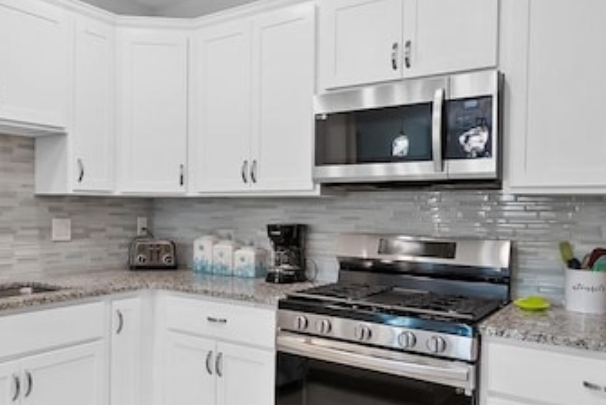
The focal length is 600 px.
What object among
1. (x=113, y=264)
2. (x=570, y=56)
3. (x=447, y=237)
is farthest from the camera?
(x=113, y=264)

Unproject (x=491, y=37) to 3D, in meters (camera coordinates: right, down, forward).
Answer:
(0.71, -0.64, 2.49)

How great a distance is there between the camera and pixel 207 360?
2.77m

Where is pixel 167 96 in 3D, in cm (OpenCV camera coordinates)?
(-75, -58, 323)

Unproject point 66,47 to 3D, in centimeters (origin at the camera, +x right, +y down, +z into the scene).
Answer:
(-118, -77, 286)

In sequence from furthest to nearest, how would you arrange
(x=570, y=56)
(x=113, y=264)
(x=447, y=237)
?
(x=113, y=264) > (x=447, y=237) > (x=570, y=56)

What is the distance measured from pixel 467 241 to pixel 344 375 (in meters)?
0.85

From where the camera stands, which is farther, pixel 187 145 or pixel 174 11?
pixel 174 11

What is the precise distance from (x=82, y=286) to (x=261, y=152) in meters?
1.10

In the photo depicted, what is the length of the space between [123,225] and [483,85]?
7.22 ft

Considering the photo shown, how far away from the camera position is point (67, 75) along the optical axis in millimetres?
2877

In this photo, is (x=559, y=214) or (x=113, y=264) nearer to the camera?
(x=559, y=214)

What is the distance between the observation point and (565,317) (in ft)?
7.76

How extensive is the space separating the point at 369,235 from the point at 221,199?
0.96 metres

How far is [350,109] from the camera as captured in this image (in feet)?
8.97

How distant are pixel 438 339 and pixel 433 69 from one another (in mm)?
1105

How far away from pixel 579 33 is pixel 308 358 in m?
1.57

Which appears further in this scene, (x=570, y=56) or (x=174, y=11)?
(x=174, y=11)

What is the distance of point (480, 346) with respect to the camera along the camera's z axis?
7.07ft

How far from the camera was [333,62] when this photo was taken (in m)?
2.83

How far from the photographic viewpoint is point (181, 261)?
3653 mm

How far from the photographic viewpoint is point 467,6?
2.53 metres

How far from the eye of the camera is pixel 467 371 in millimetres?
2127
